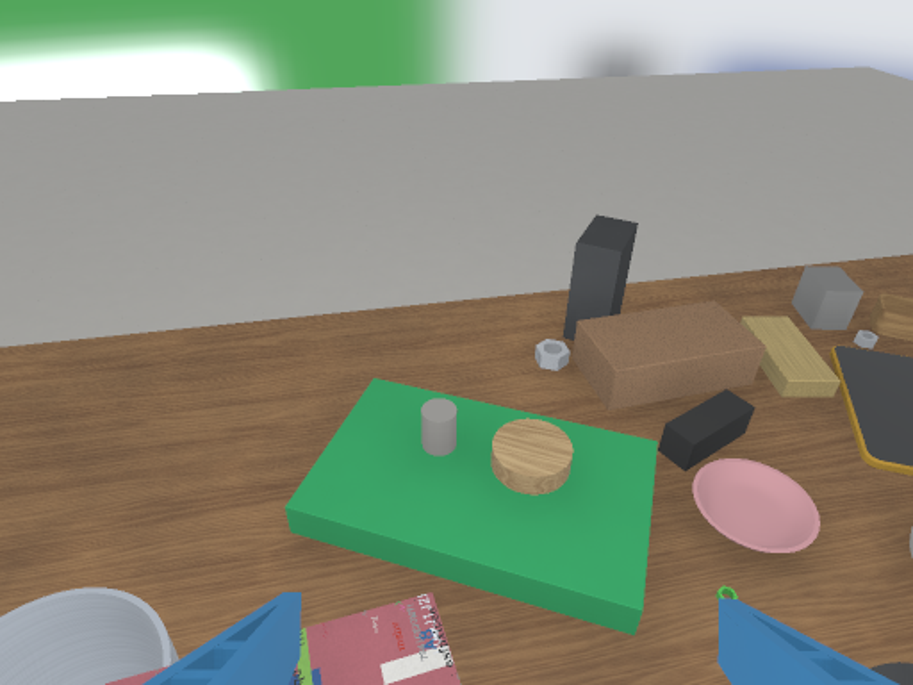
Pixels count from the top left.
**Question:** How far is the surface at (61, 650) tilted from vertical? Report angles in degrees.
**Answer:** 3

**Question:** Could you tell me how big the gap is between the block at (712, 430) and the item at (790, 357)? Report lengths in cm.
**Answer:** 6

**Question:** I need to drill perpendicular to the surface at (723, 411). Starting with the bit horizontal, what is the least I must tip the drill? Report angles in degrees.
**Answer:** 90

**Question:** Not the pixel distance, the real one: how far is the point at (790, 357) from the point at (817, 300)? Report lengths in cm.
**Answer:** 10

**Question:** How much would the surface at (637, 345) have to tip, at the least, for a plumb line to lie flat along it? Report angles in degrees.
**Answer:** 90

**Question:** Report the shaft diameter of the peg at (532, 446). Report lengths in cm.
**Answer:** 5

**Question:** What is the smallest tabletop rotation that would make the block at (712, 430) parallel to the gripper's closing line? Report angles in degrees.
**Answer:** 35

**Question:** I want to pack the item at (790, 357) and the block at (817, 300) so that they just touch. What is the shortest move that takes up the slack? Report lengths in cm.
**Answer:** 3

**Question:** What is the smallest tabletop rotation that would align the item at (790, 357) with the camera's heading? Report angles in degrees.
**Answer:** 1

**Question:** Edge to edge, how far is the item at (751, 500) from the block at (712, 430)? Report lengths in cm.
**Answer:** 1

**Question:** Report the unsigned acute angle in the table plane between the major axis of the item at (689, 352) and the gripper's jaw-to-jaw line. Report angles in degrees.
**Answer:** 16

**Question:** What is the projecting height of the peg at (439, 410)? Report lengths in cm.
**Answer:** 3

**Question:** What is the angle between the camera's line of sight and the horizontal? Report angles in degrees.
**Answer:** 36

